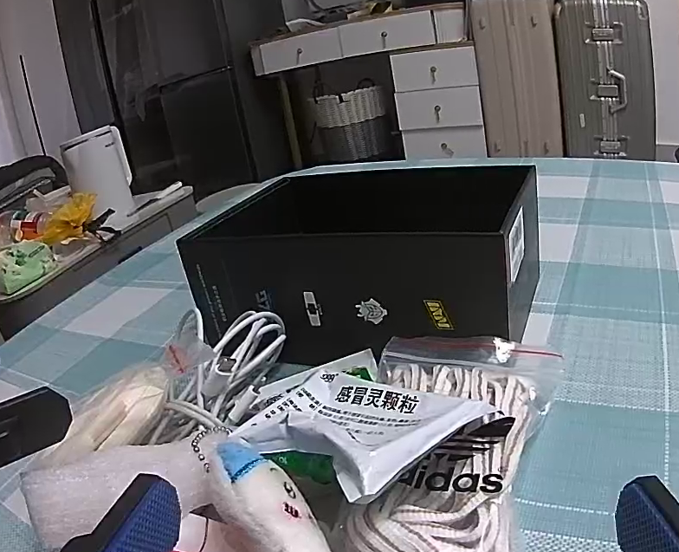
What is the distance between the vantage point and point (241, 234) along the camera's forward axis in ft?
1.080

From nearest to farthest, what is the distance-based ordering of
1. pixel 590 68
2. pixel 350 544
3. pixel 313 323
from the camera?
pixel 350 544, pixel 313 323, pixel 590 68

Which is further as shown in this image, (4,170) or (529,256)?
(4,170)

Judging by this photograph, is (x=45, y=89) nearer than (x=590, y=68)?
No

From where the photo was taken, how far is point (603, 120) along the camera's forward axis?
1.676 m

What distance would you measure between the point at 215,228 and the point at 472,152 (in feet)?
6.101

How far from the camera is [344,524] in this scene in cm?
14.7

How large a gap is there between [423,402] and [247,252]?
5.04 inches

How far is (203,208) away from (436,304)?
1.692 m

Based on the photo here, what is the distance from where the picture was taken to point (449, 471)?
15.8cm

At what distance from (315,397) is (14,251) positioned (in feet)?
3.112

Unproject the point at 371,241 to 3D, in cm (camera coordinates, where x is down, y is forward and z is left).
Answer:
(-1.5, 23.1, -1.4)

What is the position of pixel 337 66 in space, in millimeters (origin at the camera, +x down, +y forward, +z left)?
(-1028, 2469, 30)

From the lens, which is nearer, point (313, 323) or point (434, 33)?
point (313, 323)

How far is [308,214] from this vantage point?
1.240 ft

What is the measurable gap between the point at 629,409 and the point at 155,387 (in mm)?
201

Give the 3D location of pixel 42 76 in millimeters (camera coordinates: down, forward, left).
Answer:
(-1329, 2904, 1947)

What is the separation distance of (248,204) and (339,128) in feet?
6.363

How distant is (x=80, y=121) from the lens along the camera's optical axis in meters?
2.940

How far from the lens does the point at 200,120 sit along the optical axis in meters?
2.484

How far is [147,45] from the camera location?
244.3cm

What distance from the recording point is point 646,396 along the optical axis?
0.662 feet

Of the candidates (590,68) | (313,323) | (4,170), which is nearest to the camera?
(313,323)
